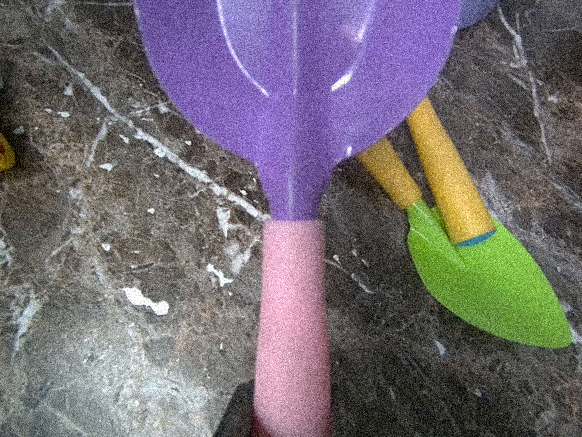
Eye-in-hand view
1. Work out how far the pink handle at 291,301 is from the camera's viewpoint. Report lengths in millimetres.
70 millimeters.
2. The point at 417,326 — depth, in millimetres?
Depth: 175 millimeters.
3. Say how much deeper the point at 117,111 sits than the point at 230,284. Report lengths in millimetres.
37 millimeters behind.
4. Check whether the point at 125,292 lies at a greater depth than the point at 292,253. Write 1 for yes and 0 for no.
1
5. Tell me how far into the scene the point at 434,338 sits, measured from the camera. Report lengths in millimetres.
Roughly 173 millimeters from the viewpoint.
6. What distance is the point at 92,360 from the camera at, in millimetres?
I'd estimate 154 millimeters.
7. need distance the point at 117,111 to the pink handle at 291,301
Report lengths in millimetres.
Around 212 millimeters, point to point.
